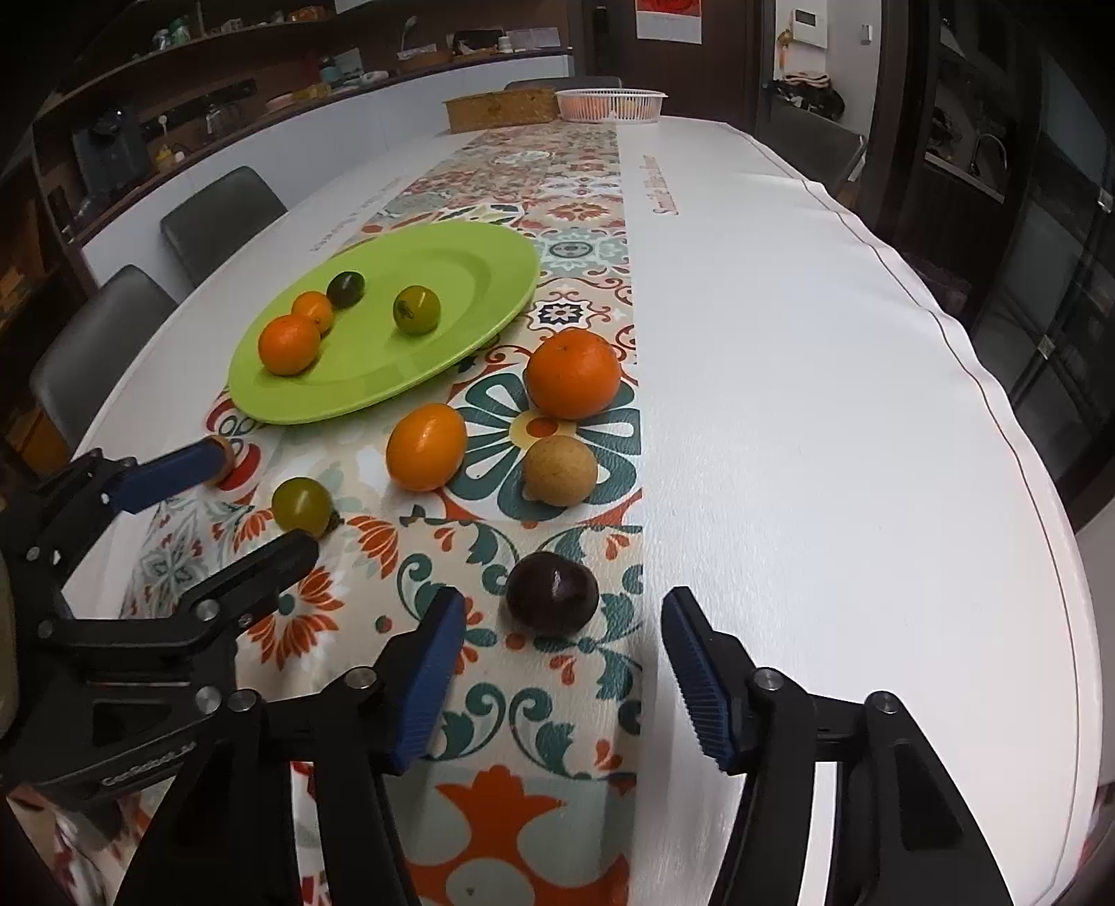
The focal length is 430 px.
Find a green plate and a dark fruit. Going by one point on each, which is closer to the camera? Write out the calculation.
Green plate: pixel (481, 268), depth ≈ 26.1 cm
Dark fruit: pixel (551, 592), depth ≈ 12.6 cm
Compare the depths: 12.6 < 26.1
Closer to the camera: dark fruit
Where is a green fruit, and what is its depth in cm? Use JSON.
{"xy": [416, 309], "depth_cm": 21.2}
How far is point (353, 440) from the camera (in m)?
0.195
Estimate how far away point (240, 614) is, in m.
0.090
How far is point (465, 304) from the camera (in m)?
0.244
